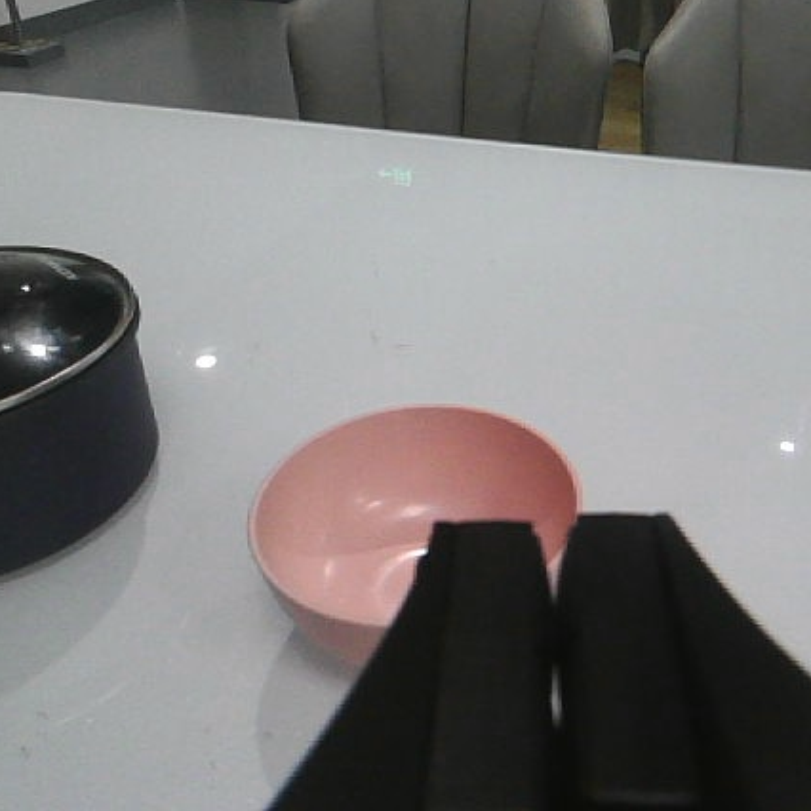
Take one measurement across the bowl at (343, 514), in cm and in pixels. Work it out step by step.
Real size: about 13.1 cm
Edge pixels: (268, 582), (550, 443)
Size in the image = sqrt((550 - 268)^2 + (582 - 443)^2) = 314 px
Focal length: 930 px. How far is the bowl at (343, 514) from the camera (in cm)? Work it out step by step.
Distance from the camera = focal length * real size / size in the image = 930 * 13.1 / 314 = 38.8 cm
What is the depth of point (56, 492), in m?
0.423
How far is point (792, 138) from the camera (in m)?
1.285
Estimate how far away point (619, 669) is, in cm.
9.1
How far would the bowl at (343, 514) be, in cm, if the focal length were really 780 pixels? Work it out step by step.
Distance from the camera = focal length * real size / size in the image = 780 * 13.1 / 314 = 32.5 cm
